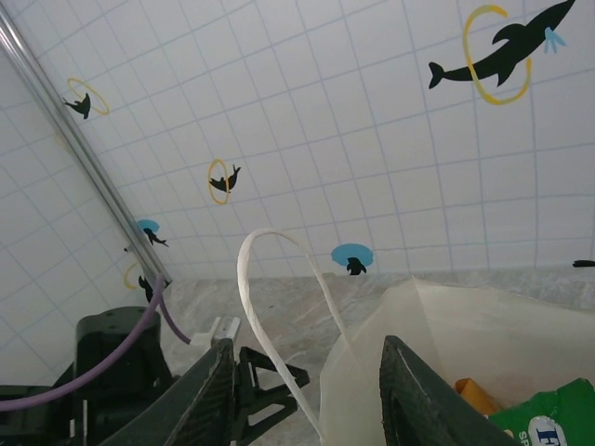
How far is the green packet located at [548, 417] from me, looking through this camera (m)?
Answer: 0.179 m.
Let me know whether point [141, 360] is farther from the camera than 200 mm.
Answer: Yes.
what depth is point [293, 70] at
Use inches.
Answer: 23.1 in.
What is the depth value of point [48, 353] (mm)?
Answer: 764 mm.
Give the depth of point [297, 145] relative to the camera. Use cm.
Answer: 65.7 cm.
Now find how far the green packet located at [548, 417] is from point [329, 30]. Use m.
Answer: 0.530 m.
